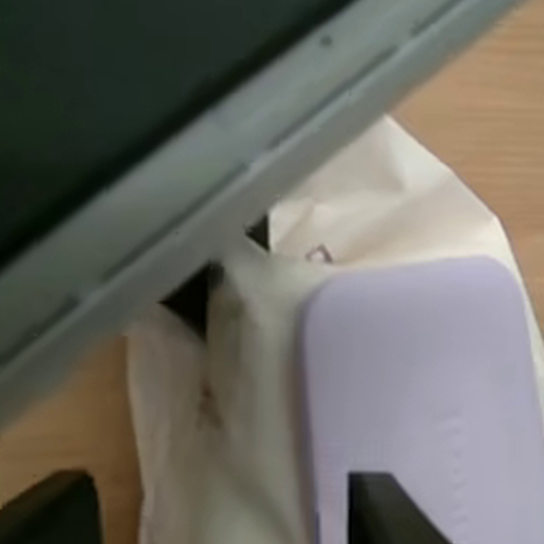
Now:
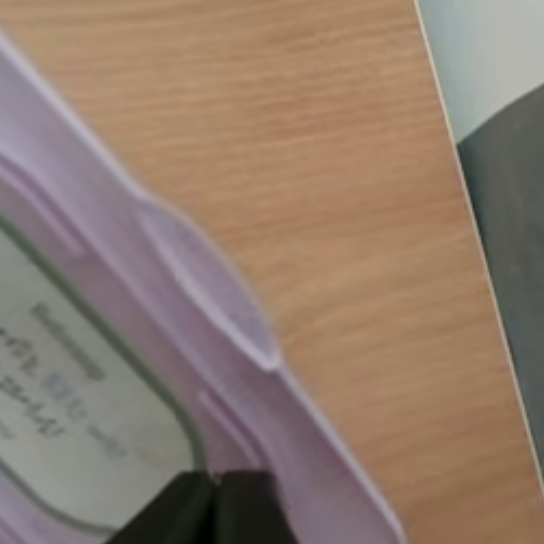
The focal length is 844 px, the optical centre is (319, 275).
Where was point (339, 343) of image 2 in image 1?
out of view
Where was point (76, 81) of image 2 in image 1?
[531, 96]
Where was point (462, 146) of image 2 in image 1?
out of view
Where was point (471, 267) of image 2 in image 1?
out of view
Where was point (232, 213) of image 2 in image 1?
out of view
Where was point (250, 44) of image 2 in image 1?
out of view
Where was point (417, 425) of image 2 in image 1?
out of view
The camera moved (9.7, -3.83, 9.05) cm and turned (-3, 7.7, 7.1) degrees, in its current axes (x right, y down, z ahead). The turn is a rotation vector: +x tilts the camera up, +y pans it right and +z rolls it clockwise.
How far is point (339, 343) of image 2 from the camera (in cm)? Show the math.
Match in image 1: out of view, so can't triangulate
Estimated depth ≈ 25.8 cm
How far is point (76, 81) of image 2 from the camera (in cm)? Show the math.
Match in image 1: (531, 96)
Lens distortion: small
Without the rotation = (531, 96) rotated by (3, -7.7, -7.1) degrees = (390, 36)
Shift in x = 390 − 76 = 314 px
Pixels from centre = 390 − 319 = 71 px
Depth = (focal length × move right − pixels from centre × move ahead) / shift = (844 × 9.7 − 71 × 9.05) / 314 = (8186.8 − 642.55) / 314 = 7544.25 / 314 = 24.0 cm
